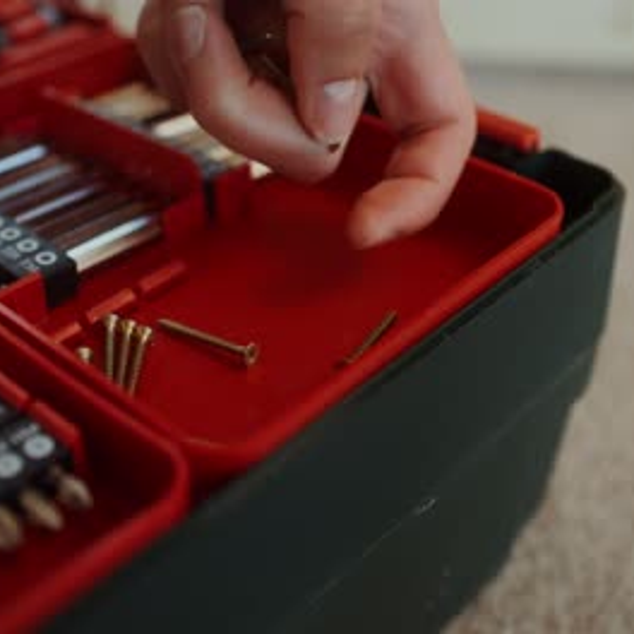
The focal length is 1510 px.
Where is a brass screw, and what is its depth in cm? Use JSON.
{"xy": [214, 342], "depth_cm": 34.8}
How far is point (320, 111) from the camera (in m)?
0.32
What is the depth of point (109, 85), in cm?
44.2
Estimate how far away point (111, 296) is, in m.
0.36
